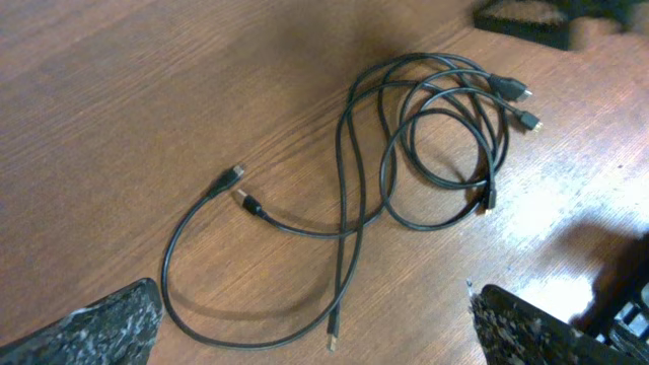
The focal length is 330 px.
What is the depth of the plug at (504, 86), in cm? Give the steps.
True size ≈ 5.4 cm
Edges: (488, 78), (527, 98)
Size in pixels = √((527 − 488)² + (98 − 78)²) = 44 px
Depth = focal length × true size / size in pixels = 330 × 5.4 / 44 = 40.5 cm
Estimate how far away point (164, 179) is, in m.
0.348
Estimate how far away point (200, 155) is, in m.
0.357
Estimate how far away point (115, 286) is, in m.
0.318
